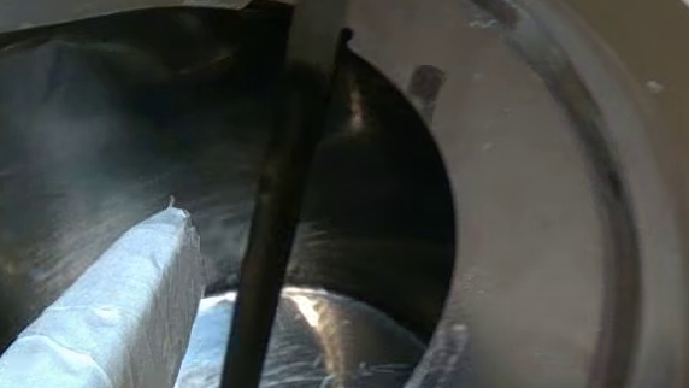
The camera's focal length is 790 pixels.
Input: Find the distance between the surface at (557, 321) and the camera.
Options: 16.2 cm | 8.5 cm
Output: 16.2 cm
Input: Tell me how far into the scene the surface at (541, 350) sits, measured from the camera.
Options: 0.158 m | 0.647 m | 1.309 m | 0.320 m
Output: 0.158 m
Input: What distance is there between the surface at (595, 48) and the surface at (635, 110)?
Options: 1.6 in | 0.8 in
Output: 0.8 in
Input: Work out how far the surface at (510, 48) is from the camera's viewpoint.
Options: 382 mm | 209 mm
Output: 209 mm
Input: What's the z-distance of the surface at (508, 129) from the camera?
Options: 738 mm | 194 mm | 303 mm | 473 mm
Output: 194 mm
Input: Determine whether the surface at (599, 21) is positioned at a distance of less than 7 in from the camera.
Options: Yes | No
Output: No
